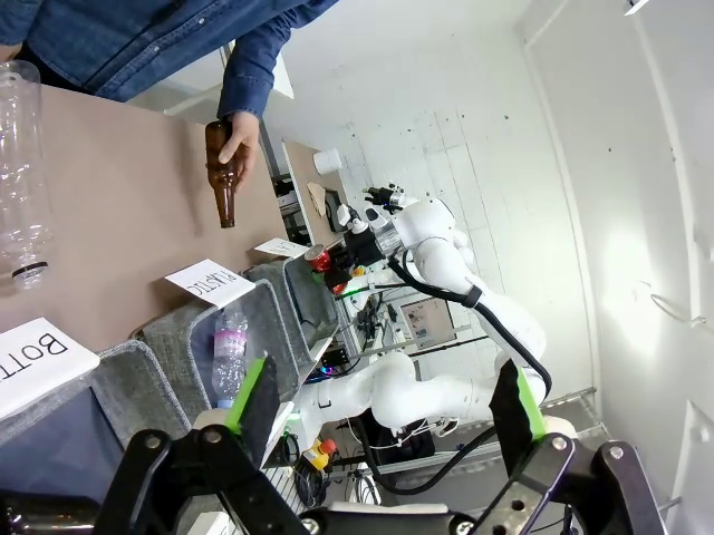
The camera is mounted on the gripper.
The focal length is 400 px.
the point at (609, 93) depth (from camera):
205cm.
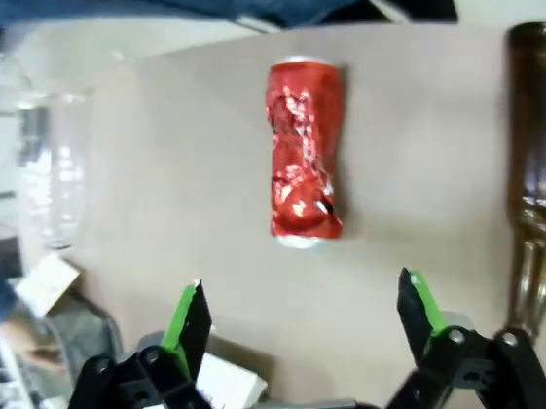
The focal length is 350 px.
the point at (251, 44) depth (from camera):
29cm.
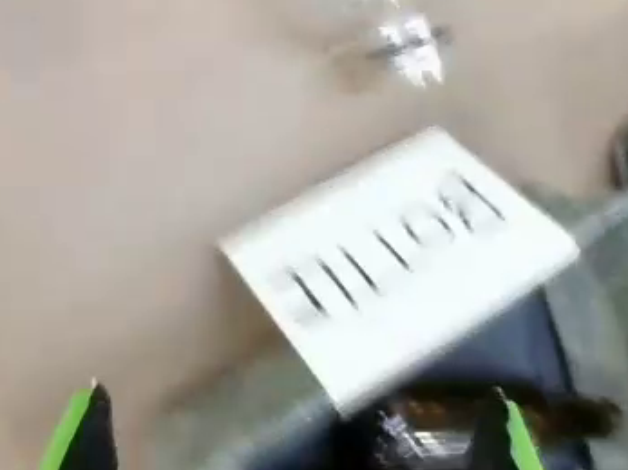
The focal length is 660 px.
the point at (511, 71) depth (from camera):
37cm.
